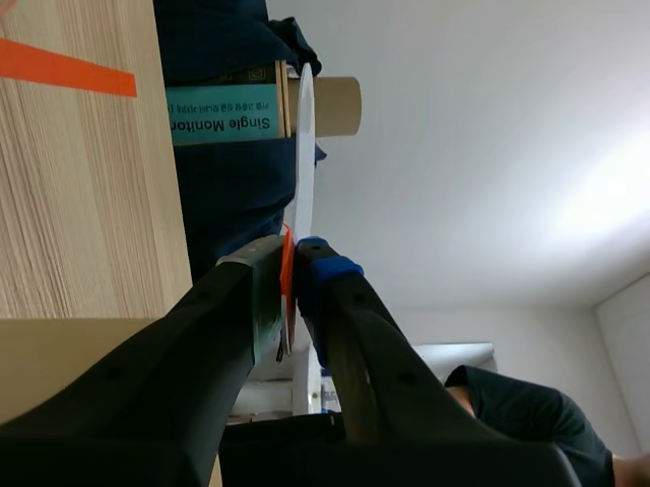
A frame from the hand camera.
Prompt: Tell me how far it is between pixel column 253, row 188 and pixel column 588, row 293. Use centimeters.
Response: 238.8 cm or so.

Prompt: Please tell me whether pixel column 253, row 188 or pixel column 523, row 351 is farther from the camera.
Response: pixel column 523, row 351

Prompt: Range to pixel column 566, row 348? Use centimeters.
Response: 240.3 cm.

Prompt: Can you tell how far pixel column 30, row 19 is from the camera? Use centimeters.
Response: About 23.0 cm.

